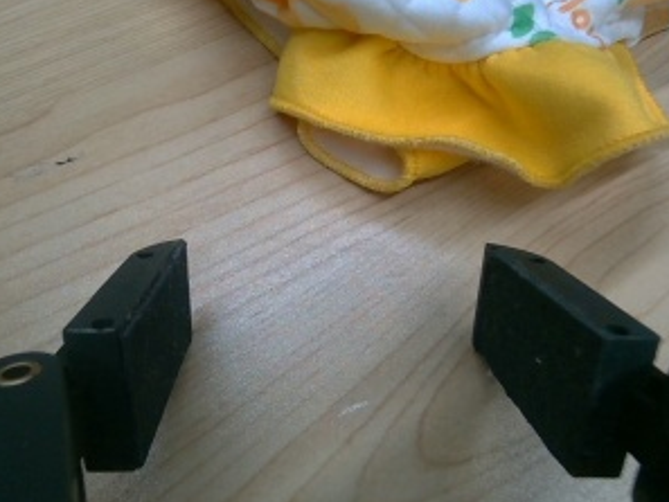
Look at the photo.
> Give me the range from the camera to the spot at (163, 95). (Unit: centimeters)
approx. 13.8 centimeters
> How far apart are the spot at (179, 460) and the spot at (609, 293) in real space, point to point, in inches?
approx. 4.0 inches
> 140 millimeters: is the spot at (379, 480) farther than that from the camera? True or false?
false
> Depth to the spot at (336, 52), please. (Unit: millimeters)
approx. 122 millimeters
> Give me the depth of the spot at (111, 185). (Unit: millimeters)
approx. 121 millimeters
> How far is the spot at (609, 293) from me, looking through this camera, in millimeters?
approx. 119 millimeters
